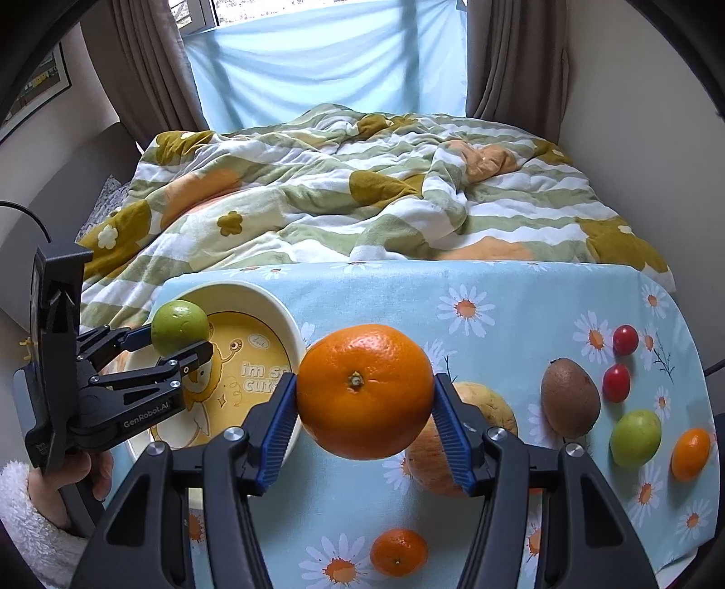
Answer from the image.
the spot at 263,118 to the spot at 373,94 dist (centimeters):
57.0
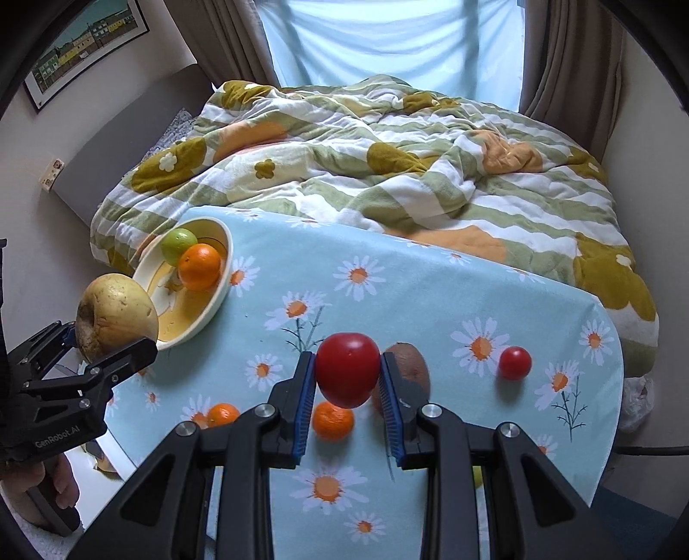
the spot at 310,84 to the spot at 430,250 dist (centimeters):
149.4
